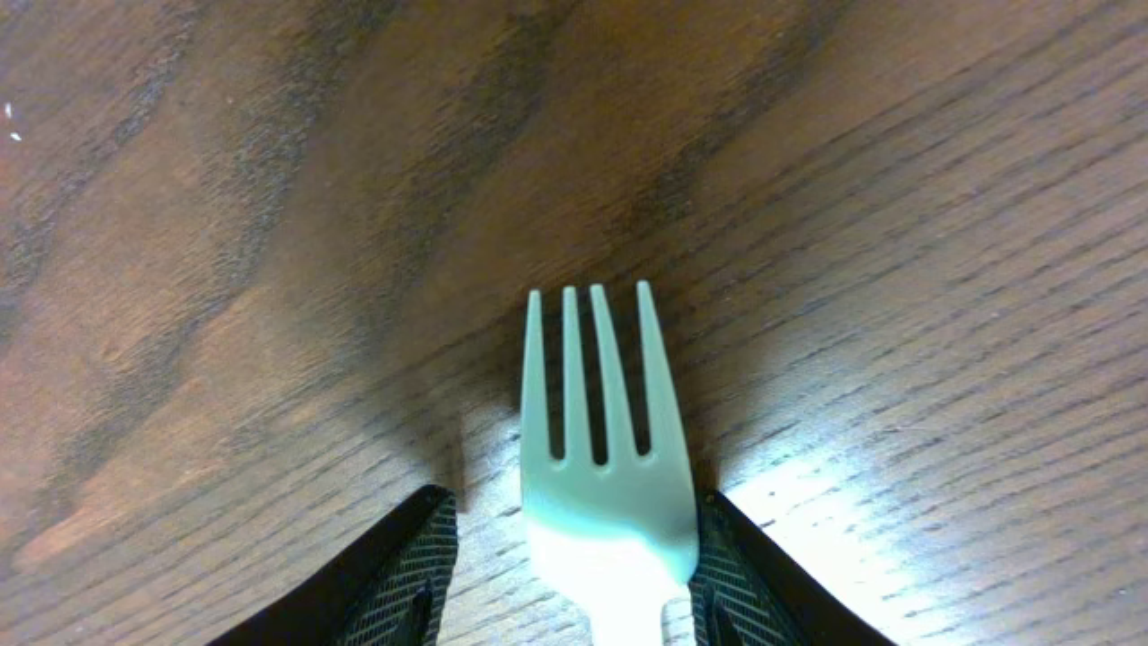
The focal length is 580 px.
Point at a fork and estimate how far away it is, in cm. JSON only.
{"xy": [607, 512], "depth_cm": 8.3}
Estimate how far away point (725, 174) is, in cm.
7.5
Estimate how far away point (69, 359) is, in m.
0.098
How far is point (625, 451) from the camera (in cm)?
8.3
